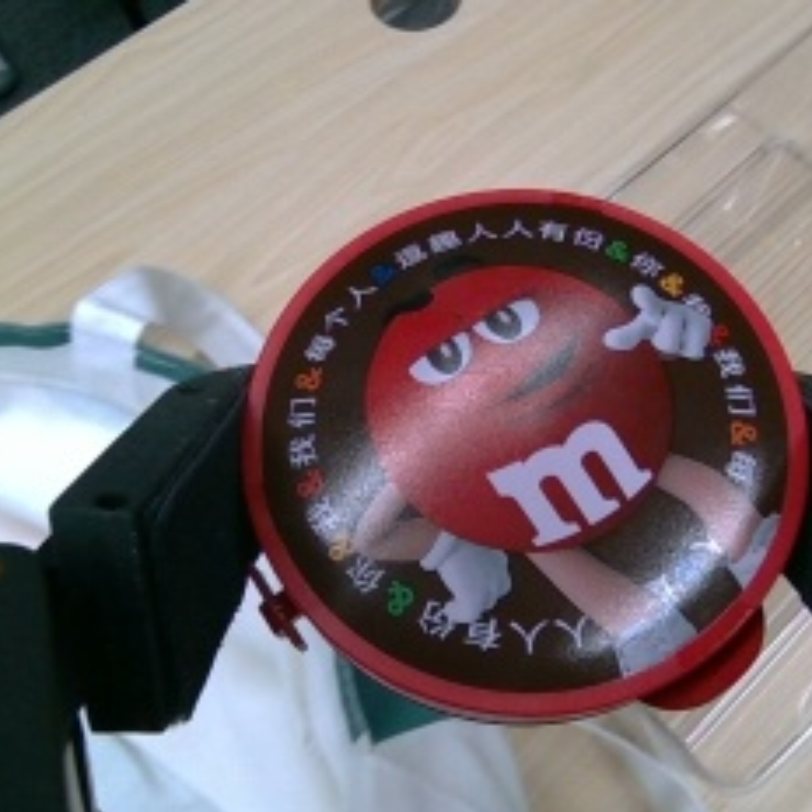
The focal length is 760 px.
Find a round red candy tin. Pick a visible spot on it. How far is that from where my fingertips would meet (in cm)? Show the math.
Where the fingertips would meet: pixel (530, 470), depth: about 11.4 cm
Round red candy tin: pixel (523, 435), depth: about 8.8 cm
Ahead = object depth - fingertip depth = 8.8 - 11.4 = -2.6 cm
Right of the fingertips: about -0.3 cm
Down from the fingertips: about -0.6 cm
Distance = sqrt(ahead^2 + right^2 + down^2) = sqrt((-2.6)^2 + (-0.3)^2 + (-0.6)^2) = 2.7 cm
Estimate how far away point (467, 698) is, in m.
0.079
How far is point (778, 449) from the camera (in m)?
0.089
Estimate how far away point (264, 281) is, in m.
0.345
